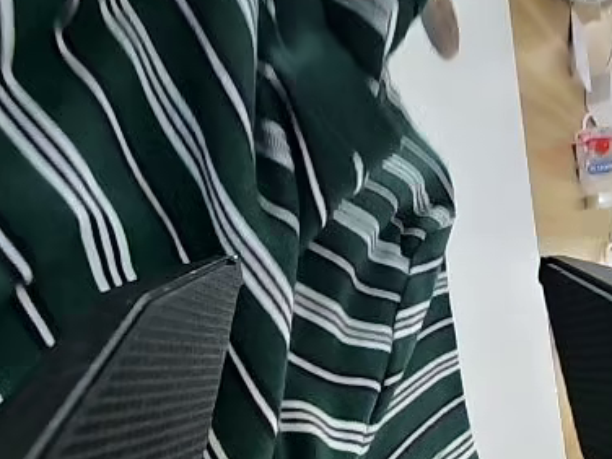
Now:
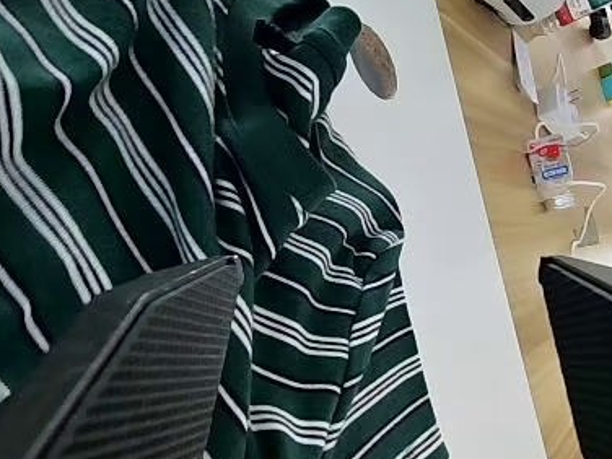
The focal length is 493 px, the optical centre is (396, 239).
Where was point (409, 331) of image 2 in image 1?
[449, 323]
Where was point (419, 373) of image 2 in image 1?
[455, 371]
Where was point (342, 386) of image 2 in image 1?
[382, 383]
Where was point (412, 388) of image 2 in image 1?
[447, 387]
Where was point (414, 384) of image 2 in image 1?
[449, 384]
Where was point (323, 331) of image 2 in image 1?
[365, 317]
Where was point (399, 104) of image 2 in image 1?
[459, 68]
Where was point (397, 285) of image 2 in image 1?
[443, 271]
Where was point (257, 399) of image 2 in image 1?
[291, 394]
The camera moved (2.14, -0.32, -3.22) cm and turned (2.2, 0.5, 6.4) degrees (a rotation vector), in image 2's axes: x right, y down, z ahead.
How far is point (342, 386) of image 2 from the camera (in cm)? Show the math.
Match in image 1: (382, 383)
Lens distortion: small
Without the rotation = (382, 383) rotated by (-2.2, -0.5, -6.4) degrees = (395, 405)
Parallax in x = 395 − 342 = 53 px
Pixels from centre = 395 − 396 = -1 px
Depth = (focal length × move right − pixels from centre × move ahead) ÷ parallax = (493 × 2.14 − (-1) × (-3.22)) ÷ 53 = (1055.02 − 3.22) ÷ 53 = 1051.8 ÷ 53 = 19.8 cm
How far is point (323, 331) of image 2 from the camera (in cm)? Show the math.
Match in image 1: (365, 317)
Lens distortion: small
Without the rotation = (365, 317) rotated by (-2.2, -0.5, -6.4) degrees = (370, 340)
Parallax in x = 370 − 323 = 47 px
Pixels from centre = 370 − 396 = -26 px
Depth = (focal length × move right − pixels from centre × move ahead) ÷ parallax = (493 × 2.14 − (-26) × (-3.22)) ÷ 47 = (1055.02 − 83.72) ÷ 47 = 971.3 ÷ 47 = 20.7 cm
